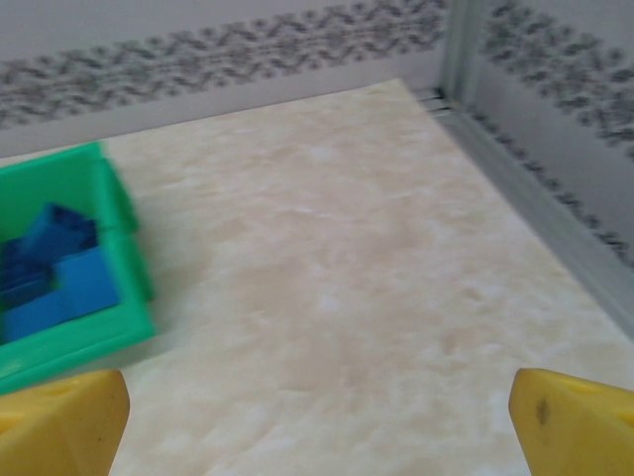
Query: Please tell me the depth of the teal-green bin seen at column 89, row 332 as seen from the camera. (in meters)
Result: 0.248 m.
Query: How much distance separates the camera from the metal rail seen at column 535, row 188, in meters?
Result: 0.398 m.
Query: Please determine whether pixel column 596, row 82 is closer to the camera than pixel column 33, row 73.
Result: Yes.
